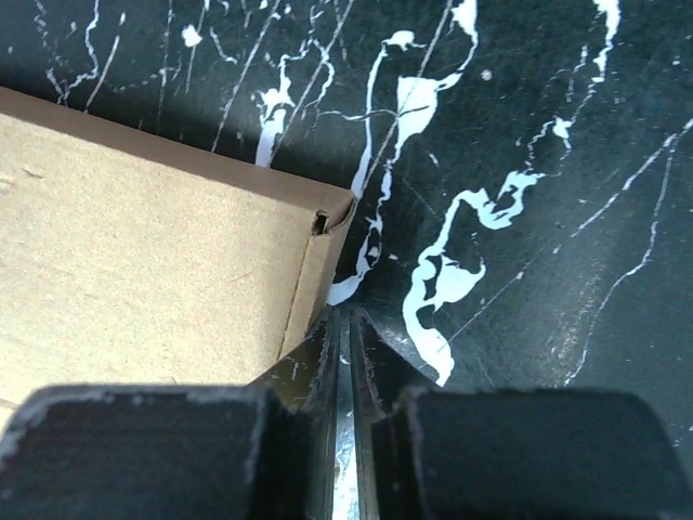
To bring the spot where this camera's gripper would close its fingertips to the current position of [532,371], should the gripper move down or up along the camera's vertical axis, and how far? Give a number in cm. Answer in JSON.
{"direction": "down", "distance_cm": 2.0}

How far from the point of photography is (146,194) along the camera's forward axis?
0.348ft

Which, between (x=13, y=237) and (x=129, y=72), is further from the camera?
(x=129, y=72)

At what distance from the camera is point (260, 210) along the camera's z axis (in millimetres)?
101

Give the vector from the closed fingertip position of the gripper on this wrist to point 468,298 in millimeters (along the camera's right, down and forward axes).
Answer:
(44, -7, 3)

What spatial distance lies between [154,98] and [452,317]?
0.443 ft

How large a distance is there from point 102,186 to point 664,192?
0.162 meters

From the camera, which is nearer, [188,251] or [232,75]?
[188,251]

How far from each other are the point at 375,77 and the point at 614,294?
4.23 inches

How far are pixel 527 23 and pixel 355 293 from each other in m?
0.103

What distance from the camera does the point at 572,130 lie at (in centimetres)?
13.0

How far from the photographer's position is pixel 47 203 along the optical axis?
0.369 ft

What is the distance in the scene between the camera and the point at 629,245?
13.6 centimetres

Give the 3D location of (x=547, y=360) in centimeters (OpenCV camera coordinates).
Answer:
(7.1, 3.5, 15.3)

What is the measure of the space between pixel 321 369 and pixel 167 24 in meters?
0.130

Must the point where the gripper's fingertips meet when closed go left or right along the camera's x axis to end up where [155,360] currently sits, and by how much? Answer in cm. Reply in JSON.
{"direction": "left", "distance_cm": 5.5}

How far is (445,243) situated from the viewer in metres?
0.148

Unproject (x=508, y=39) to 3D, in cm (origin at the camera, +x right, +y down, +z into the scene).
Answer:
(4.7, -6.7, 12.6)

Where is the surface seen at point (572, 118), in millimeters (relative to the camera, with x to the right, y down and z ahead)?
(68, -45, 129)

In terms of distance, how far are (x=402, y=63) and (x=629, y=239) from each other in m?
0.092

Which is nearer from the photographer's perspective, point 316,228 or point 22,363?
point 316,228

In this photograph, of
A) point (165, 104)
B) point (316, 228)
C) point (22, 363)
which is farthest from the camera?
point (165, 104)

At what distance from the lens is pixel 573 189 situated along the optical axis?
0.441 feet

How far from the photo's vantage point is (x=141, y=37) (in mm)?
147

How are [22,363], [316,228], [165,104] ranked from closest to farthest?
[316,228] < [22,363] < [165,104]

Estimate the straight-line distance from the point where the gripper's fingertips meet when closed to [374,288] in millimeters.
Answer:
17

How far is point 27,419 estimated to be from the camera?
0.033 metres
